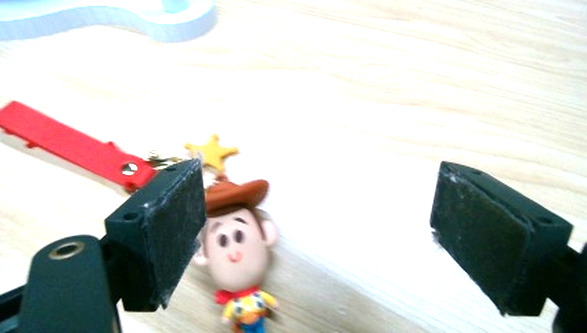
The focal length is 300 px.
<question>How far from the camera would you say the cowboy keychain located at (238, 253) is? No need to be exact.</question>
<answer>112 mm</answer>
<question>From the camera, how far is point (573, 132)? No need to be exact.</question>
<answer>182 mm</answer>
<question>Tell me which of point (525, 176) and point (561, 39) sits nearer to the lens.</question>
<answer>point (525, 176)</answer>
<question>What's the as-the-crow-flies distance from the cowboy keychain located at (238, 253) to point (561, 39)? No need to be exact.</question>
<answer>295 mm</answer>
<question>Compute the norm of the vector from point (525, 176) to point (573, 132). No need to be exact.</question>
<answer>54 mm</answer>
